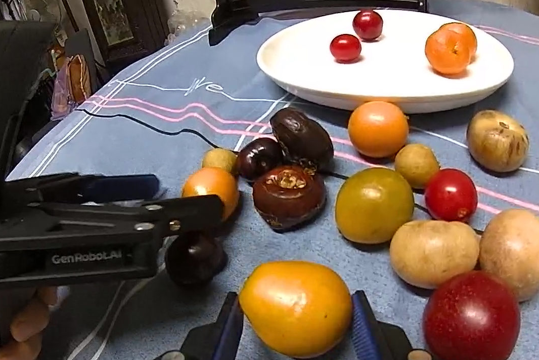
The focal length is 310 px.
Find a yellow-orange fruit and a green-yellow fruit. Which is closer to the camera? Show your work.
Yellow-orange fruit: pixel (297, 314), depth ≈ 9.9 cm
Green-yellow fruit: pixel (372, 204), depth ≈ 14.1 cm
Depths: 9.9 < 14.1
Closer to the camera: yellow-orange fruit
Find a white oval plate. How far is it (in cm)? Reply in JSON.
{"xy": [383, 78], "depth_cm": 26.1}
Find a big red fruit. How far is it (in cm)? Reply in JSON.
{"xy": [471, 321], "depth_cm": 9.5}
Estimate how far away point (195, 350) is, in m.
0.080
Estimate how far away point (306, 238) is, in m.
0.172
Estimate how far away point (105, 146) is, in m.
0.287
